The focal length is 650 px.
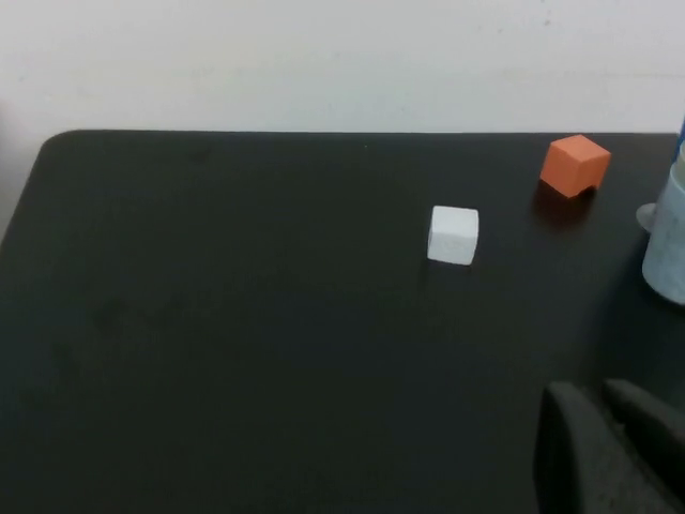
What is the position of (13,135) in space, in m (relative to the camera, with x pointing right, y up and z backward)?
(-0.293, 0.114, -0.581)

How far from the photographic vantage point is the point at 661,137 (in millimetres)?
668

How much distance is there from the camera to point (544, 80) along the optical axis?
0.63 m

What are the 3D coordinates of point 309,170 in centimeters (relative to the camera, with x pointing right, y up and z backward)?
(-3.0, 8.1, -56.5)

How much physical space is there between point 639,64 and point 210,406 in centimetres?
52.5

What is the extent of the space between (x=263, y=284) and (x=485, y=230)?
0.607 ft

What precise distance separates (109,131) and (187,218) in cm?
15.8

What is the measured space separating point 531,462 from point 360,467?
0.302ft

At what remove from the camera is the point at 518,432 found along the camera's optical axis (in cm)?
36.3

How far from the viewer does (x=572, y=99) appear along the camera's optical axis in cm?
64.5

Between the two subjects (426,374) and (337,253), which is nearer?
(426,374)

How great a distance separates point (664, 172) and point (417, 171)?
23.3 centimetres

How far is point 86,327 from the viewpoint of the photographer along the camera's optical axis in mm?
398

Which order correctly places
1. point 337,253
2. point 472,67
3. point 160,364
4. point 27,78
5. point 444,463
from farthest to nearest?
point 472,67, point 27,78, point 337,253, point 160,364, point 444,463

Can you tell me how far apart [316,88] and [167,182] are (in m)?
0.16

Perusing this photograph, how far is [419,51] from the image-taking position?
0.59 m

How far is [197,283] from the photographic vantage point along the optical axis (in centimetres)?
43.8

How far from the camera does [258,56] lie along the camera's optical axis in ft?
1.87

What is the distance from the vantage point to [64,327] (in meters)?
0.40

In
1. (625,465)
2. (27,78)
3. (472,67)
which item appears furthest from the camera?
(472,67)

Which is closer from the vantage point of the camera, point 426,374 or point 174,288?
point 426,374

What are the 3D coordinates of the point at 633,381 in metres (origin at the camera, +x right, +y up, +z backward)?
(0.175, -0.072, -0.399)

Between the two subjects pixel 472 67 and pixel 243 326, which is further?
pixel 472 67
